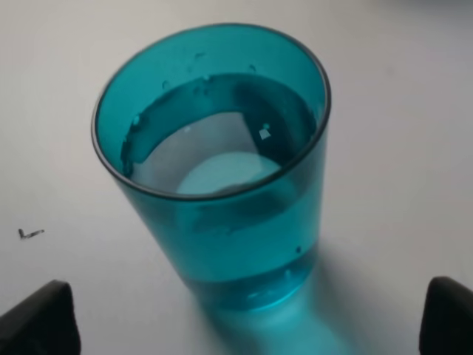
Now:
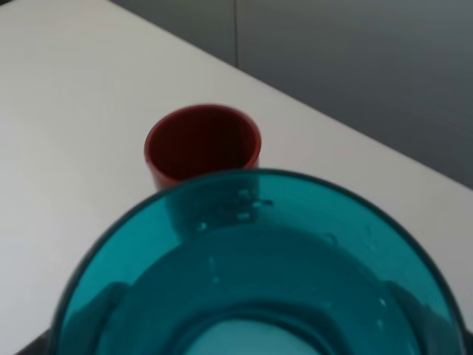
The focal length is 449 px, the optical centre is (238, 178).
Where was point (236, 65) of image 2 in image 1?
out of view
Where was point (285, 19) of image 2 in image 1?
out of view
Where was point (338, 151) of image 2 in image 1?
out of view
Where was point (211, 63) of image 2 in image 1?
out of view
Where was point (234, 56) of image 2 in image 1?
out of view
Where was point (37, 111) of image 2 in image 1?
out of view
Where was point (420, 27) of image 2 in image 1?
out of view
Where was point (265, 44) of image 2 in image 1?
out of view
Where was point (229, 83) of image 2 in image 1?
out of view
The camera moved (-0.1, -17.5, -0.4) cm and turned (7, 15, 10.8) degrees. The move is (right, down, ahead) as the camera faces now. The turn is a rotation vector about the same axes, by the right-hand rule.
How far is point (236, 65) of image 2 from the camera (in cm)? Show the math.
Same point in image 1: out of view, so can't triangulate
Estimated depth ≈ 69.2 cm
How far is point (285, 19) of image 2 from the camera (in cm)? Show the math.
Same point in image 1: out of view, so can't triangulate
Estimated depth ≈ 57.7 cm
